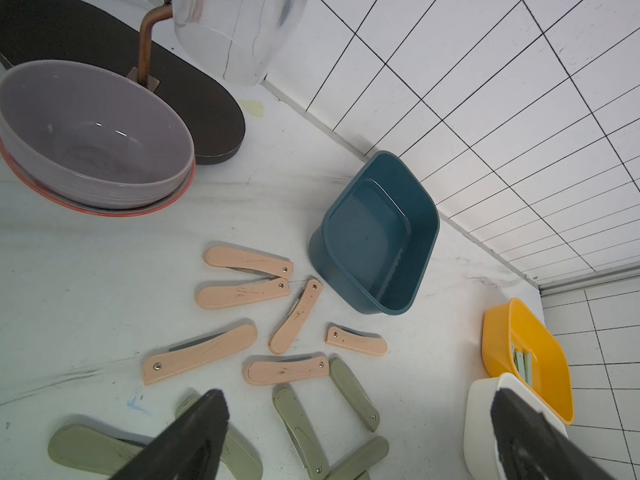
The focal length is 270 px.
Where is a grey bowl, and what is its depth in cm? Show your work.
Location: (87, 139)
Edges: (59, 194), (119, 75)
Apparent span = sqrt((119 - 59)**2 + (194 - 75)**2) = 133 px
Real span ~ 10.9 cm
Depth = focal length * real span / apparent span = 270 * 10.9 / 133 = 22.1 cm
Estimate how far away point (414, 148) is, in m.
0.521
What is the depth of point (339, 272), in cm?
32.6
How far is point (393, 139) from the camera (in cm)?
51.2
